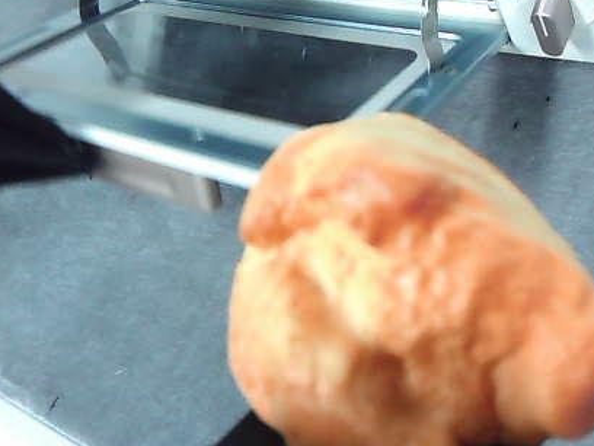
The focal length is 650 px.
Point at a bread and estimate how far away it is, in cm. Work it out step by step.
Pixel: (404, 300)
Edge pixels: (240, 390), (582, 264)
Apparent size = √((582 − 240)² + (390 − 264)²) = 364 px
Actual size ≈ 4.5 cm
Distance from the camera = focal length × actual size / apparent size = 650 × 4.5 / 364 = 8.0 cm
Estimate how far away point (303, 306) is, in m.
0.078
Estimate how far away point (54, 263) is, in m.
0.466
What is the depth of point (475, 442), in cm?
7.8
